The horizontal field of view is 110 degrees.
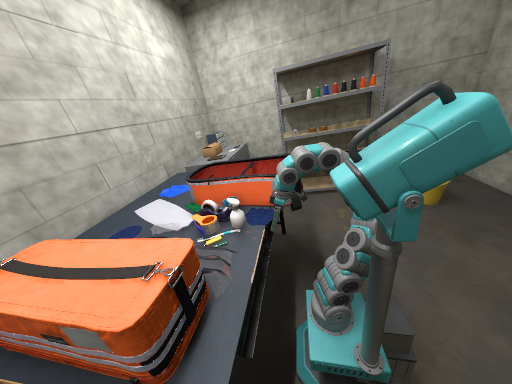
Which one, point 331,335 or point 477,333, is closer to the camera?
point 331,335

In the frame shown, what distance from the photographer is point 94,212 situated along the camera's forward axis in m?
1.204

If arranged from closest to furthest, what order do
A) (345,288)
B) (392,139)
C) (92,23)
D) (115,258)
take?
(392,139) < (115,258) < (345,288) < (92,23)

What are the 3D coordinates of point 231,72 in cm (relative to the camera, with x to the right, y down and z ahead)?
(-35.2, -171.7, 258.3)

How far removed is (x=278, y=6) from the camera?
2.173m

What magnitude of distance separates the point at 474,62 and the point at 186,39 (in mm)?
3532

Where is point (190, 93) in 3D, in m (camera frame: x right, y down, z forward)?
(-0.885, -1.331, 2.429)

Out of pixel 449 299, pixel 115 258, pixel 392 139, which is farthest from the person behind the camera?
pixel 449 299

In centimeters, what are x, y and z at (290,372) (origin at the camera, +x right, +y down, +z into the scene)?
(19.1, 99.9, 99.5)

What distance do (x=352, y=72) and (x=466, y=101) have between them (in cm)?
268.6

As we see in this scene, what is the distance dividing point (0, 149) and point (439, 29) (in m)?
3.812

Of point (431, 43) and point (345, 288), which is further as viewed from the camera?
point (431, 43)

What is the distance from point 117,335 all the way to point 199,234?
1.836 feet

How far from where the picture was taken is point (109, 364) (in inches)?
14.79

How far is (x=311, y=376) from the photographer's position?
33.52 inches

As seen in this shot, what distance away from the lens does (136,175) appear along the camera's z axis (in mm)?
1533

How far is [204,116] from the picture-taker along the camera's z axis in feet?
9.005

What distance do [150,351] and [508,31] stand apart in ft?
11.968

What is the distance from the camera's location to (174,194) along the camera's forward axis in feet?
4.630

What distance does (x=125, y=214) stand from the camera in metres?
1.244

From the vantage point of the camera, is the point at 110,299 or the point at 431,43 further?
the point at 431,43

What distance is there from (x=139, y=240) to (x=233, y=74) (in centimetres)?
276.1

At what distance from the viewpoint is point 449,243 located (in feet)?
5.013
